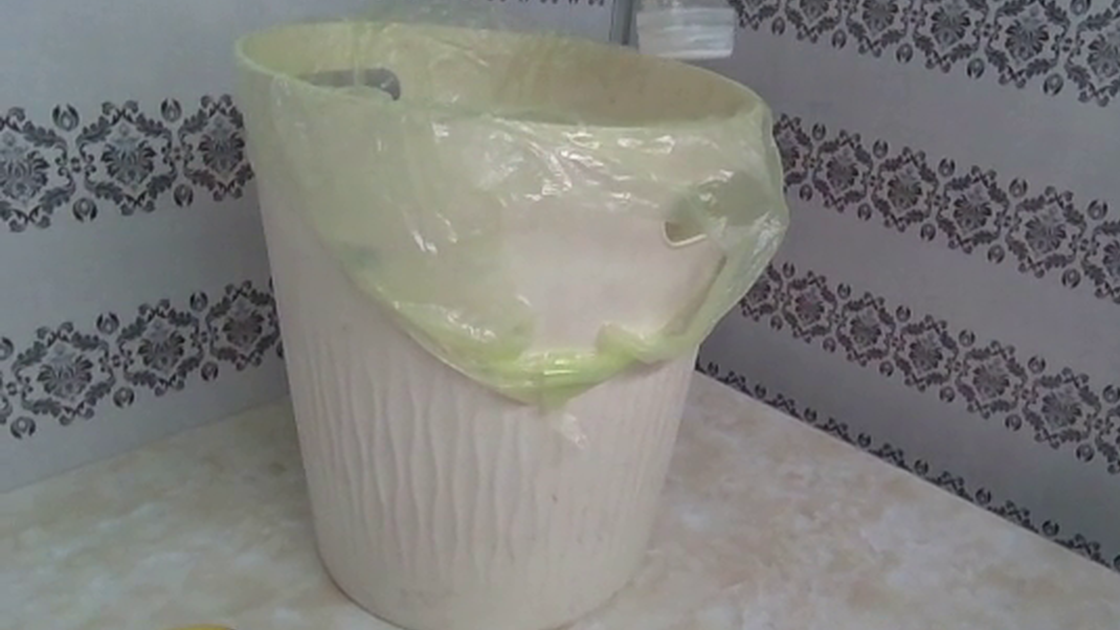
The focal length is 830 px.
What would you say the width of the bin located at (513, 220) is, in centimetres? roughly 23.9 centimetres
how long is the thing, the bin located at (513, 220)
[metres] I'd put the bin located at (513, 220) at 0.373 metres.
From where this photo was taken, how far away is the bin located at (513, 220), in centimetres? The camera is 32.3 centimetres from the bin located at (513, 220).
